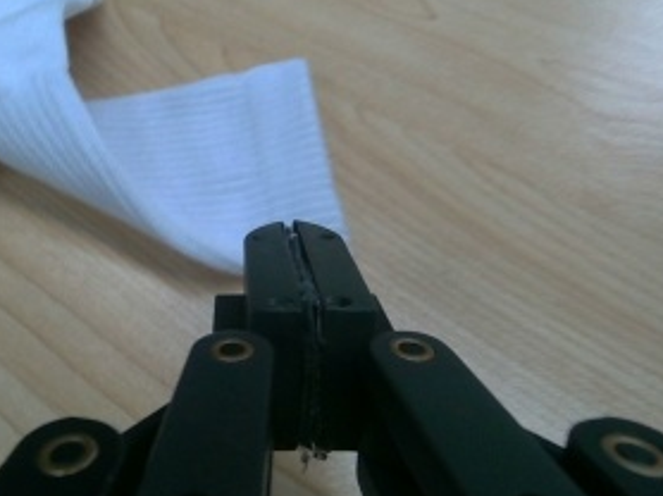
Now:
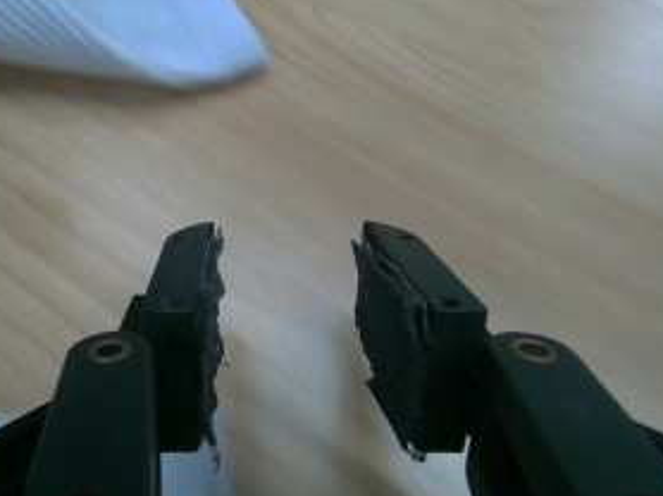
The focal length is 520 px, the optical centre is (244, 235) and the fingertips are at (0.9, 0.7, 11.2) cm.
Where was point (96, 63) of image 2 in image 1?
[123, 213]
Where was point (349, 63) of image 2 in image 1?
[399, 179]
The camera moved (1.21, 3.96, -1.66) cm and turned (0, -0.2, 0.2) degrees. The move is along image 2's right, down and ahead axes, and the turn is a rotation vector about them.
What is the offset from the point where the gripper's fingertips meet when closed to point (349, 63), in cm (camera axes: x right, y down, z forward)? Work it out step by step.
In image 1: (399, 179)
Lens distortion: small
With the camera's turn undone = (399, 179) rotated by (0, 0.2, -0.2) degrees = (401, 178)
Disparity in y = 178 - 63 = 115 px
Pixels from centre = 178 - 235 = -57 px
Depth = (focal length * move down - pixels from centre * move ahead) / disparity = (520 * 3.96 - (-57) * (-1.66)) / 115 = (2059.2 - 94.62) / 115 = 1964.58 / 115 = 17.1 cm
Right of the camera = (x - centre x) * depth / focal length = (349 - 244) * 17.1 / 520 = 3.5 cm
Down from the camera = (y - centre y) * depth / focal length = (63 - 235) * 17.1 / 520 = -5.7 cm
Offset = (right, down, depth) - fingertips = (3.5, -5.7, 17.1) - (0.9, 0.7, 11.2) = (2.6, -6.4, 5.9) cm
Would the fingertips close on that exact spot? no
